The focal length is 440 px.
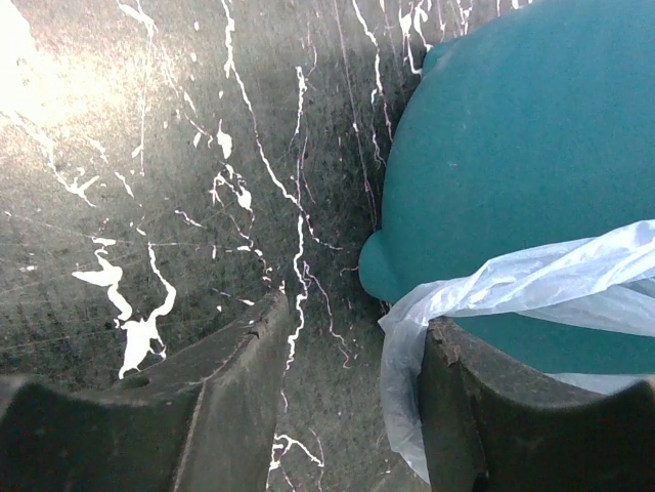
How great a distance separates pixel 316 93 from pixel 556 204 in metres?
0.110

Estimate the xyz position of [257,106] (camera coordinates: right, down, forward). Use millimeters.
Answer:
(-27, -54, 175)

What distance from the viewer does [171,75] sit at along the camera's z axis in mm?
152

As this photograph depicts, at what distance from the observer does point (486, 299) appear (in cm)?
12.6

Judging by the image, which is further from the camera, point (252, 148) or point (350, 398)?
point (350, 398)

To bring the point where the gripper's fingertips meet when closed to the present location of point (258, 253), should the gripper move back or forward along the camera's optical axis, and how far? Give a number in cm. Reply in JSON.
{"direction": "forward", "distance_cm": 3.3}

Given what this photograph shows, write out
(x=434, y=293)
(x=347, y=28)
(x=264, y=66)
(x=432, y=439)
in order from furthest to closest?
1. (x=347, y=28)
2. (x=264, y=66)
3. (x=434, y=293)
4. (x=432, y=439)

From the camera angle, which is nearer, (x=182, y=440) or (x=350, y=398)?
(x=182, y=440)

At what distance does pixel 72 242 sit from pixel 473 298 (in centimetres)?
12.1

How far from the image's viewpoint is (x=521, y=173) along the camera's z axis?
0.468ft

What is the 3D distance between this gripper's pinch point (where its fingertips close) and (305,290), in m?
0.054

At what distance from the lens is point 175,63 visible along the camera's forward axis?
5.99 inches

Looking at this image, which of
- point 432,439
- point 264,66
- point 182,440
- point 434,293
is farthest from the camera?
point 264,66

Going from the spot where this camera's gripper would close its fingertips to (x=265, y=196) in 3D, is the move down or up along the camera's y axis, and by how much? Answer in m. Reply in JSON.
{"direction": "up", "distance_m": 0.039}

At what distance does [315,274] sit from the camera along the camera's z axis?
0.669 ft

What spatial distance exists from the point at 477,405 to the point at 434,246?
111 mm

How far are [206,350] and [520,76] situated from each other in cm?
13.6

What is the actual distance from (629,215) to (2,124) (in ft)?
0.573

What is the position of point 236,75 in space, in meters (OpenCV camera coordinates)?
(-0.033, -0.064, 0.167)

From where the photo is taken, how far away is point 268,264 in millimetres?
186

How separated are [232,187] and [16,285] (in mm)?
75

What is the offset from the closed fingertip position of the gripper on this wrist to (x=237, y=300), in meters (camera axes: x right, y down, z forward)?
(-0.042, 0.003, 0.029)

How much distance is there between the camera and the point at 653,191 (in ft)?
0.379

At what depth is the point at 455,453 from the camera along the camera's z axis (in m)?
0.080

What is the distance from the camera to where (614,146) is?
123 mm

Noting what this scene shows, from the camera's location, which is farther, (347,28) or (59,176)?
(347,28)

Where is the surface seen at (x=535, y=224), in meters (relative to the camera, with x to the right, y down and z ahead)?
(0.067, -0.007, 0.139)
